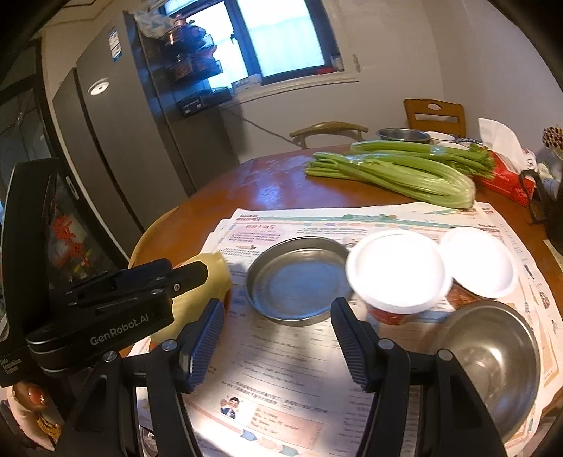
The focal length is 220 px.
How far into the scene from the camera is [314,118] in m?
1.20

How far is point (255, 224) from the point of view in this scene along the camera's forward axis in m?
0.40

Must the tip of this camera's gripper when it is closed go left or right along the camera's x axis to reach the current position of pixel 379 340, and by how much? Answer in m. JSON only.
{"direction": "right", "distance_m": 0.040}

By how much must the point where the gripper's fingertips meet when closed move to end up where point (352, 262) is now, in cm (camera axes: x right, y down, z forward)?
(7.1, -2.0, 7.4)

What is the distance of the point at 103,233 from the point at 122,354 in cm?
157.0

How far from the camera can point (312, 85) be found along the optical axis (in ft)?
3.43

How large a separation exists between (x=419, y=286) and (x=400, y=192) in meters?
0.26

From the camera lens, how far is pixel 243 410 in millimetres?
161

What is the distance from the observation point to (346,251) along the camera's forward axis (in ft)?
0.88

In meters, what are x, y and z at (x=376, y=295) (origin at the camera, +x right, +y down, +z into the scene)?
(0.086, 0.044, 0.174)

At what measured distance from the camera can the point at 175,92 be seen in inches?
30.80

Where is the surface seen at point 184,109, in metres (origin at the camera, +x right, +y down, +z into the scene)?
(-0.457, -0.658, 0.816)

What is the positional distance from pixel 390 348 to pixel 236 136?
1.54 metres

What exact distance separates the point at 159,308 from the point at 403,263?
0.732 feet

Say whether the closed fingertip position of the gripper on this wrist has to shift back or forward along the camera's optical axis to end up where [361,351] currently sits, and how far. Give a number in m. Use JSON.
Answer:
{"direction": "back", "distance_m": 0.056}

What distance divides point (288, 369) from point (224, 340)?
0.284ft

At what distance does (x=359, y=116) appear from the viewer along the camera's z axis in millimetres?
1121

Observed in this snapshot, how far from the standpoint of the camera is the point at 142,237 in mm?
567

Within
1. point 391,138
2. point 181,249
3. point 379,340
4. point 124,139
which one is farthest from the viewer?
point 124,139

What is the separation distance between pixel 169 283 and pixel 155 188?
102.5 centimetres

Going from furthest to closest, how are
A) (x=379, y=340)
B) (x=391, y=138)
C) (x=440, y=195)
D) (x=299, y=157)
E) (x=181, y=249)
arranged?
1. (x=299, y=157)
2. (x=391, y=138)
3. (x=181, y=249)
4. (x=440, y=195)
5. (x=379, y=340)

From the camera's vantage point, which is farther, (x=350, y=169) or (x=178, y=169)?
(x=178, y=169)

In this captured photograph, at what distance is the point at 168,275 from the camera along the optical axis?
12.9 cm

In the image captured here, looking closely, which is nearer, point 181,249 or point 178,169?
point 181,249

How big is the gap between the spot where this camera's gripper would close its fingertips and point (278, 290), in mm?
141

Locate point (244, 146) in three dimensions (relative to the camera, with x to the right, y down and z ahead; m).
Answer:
(-0.242, -0.696, 1.387)

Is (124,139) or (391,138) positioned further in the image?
(124,139)
